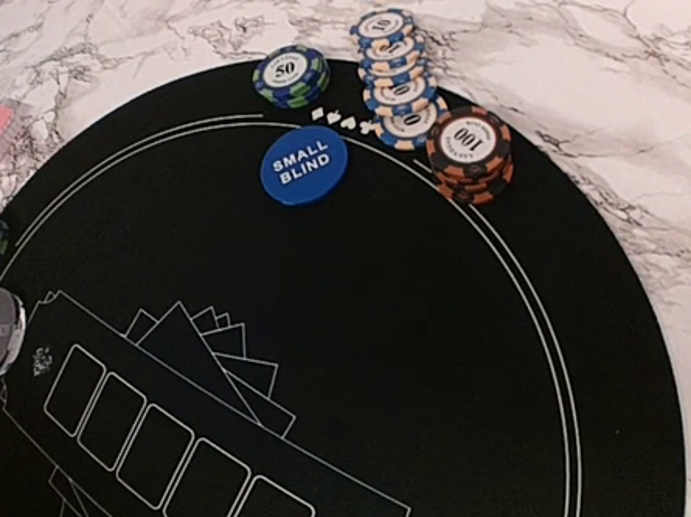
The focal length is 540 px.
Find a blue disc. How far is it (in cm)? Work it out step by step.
Location: (305, 160)
Edges: (273, 196), (336, 132)
Apparent size = √((336 - 273)² + (196 - 132)²) = 90 px
True size ≈ 4.8 cm
Depth = focal length · true size / apparent size = 540 · 4.8 / 90 = 28.8 cm
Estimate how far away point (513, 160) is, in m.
0.254
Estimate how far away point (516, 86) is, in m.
0.272
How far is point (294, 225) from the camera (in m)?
0.267
